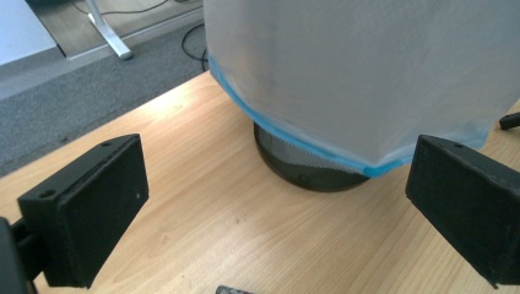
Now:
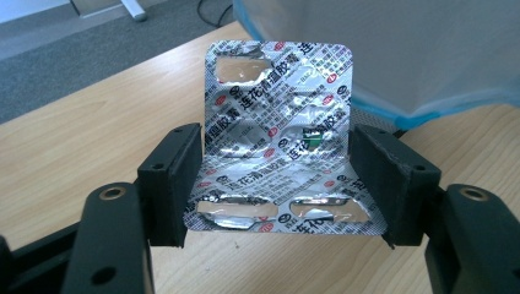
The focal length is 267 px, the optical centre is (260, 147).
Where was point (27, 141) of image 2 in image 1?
[13, 201]
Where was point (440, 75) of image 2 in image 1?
[396, 130]
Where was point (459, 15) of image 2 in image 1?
[401, 87]
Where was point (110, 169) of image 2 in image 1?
hidden
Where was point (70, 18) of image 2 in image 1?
[56, 61]
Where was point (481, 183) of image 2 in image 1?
hidden
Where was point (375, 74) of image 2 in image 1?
[340, 130]
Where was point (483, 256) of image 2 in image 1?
on the gripper
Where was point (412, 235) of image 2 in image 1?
on the gripper
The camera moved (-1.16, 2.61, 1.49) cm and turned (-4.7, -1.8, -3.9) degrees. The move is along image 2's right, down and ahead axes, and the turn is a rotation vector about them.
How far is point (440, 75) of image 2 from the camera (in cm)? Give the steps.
In image 1: (396, 130)
Lens distortion: small
With the camera's turn undone = (396, 130) rotated by (4.7, 1.8, 3.9) degrees = (409, 117)
Parallax in y = 117 - 75 = 42 px
Pixels from centre = 117 - 147 = -30 px
Depth = (focal length * move down - pixels from centre * move ahead) / parallax = (267 * 2.61 - (-30) * 1.49) / 42 = (696.87 - (-44.7)) / 42 = 741.57 / 42 = 17.7 cm
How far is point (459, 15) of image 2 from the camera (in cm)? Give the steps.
In image 1: (401, 87)
Lens distortion: small
With the camera's turn undone = (401, 87) rotated by (4.7, 1.8, 3.9) degrees = (420, 73)
Parallax in y = 73 - 15 = 58 px
Pixels from centre = 73 - 147 = -74 px
Depth = (focal length * move down - pixels from centre * move ahead) / parallax = (267 * 2.61 - (-74) * 1.49) / 58 = (696.87 - (-110.26)) / 58 = 807.13 / 58 = 13.9 cm
